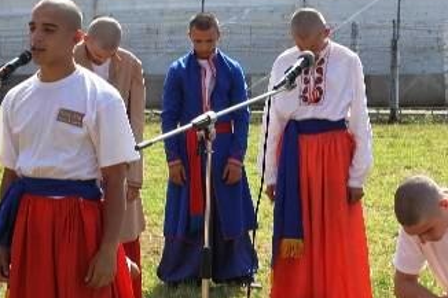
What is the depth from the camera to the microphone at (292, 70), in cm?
497.1
